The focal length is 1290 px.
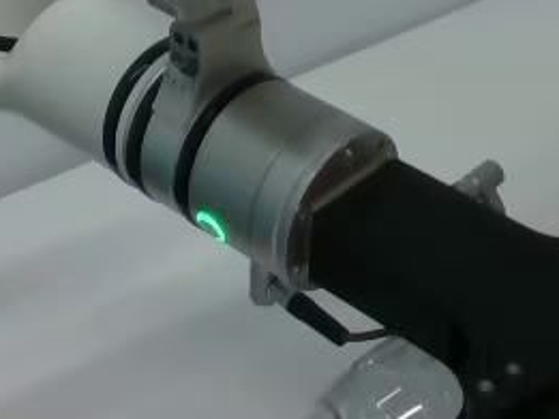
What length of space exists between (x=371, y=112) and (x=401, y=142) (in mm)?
68

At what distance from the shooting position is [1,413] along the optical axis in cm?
59.9

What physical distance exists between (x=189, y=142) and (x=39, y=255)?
1.277 ft

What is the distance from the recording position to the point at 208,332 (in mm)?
606

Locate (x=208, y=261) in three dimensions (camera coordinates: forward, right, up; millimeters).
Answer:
(679, -37, -27)

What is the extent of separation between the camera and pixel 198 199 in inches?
15.77

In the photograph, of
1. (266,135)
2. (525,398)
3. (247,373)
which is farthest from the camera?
(247,373)

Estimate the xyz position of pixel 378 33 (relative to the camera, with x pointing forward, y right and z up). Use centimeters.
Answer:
(93.9, 7.2, 12.9)

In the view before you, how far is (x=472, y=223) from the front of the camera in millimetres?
366

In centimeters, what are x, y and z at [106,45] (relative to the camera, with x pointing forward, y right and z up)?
(43.0, -5.8, 5.5)

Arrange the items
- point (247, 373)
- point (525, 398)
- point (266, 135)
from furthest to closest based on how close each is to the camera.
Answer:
point (247, 373)
point (266, 135)
point (525, 398)

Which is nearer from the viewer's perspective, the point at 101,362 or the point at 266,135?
the point at 266,135

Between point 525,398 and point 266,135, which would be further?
point 266,135

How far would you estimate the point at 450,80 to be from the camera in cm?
82.0

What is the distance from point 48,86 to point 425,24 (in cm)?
55.2

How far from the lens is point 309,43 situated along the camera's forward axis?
92.5 cm

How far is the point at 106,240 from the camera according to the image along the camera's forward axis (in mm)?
755

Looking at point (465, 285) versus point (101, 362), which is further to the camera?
point (101, 362)

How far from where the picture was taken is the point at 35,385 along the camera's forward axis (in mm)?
612

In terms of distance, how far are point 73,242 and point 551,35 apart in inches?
13.15

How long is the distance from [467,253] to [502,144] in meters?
0.350

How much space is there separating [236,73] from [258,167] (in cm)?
3.4

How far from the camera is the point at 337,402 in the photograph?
41.4 centimetres
